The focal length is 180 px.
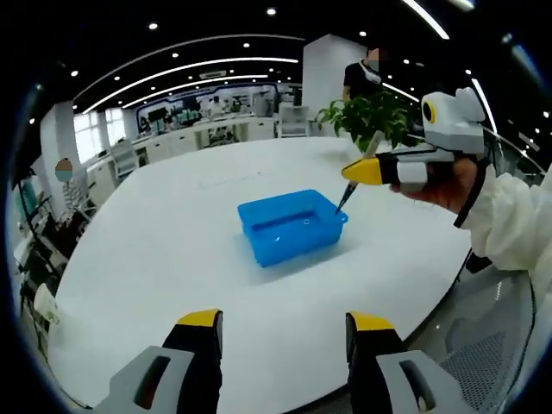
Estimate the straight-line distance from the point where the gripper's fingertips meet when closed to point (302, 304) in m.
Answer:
0.12

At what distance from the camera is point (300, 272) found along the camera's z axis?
10.79 inches

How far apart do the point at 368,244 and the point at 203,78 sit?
5.93 m

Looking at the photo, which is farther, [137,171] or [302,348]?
[137,171]

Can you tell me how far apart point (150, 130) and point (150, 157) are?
302.6 cm

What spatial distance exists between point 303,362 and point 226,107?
573.9 cm

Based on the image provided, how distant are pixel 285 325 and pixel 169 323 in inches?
6.41

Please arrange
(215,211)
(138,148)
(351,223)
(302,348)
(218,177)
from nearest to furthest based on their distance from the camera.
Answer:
(302,348)
(351,223)
(215,211)
(218,177)
(138,148)

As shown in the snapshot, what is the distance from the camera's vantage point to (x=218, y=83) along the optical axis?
3853 millimetres

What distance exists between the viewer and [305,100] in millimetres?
3100

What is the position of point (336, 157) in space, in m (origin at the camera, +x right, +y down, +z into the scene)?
(0.225, -0.300, 0.754)

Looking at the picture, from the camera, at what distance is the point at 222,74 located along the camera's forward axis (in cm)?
372.7

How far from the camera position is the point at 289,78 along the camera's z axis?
431.1cm

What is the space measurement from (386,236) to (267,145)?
78.5 cm

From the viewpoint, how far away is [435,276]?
0.813 feet

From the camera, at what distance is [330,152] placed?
81.8 centimetres

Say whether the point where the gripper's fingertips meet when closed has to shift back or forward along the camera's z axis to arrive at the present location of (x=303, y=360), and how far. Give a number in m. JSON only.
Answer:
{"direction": "forward", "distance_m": 0.051}

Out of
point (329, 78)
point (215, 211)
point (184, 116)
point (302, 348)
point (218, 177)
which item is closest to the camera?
point (302, 348)

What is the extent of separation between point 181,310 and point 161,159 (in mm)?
2675

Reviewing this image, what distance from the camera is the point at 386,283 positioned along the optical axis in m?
0.25

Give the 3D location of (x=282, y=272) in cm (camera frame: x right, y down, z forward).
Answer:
(-0.6, 7.3, 27.4)

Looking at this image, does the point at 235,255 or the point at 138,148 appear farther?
the point at 138,148

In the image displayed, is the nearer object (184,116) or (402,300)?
(402,300)

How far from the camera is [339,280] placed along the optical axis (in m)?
0.26

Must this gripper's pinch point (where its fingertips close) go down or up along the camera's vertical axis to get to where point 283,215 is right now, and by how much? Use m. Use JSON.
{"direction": "up", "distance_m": 0.078}

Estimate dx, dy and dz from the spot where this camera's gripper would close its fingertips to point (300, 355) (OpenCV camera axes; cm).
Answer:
(1.3, 9.4, 5.6)

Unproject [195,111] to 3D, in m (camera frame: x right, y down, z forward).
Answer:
(-2.623, -3.255, 4.032)
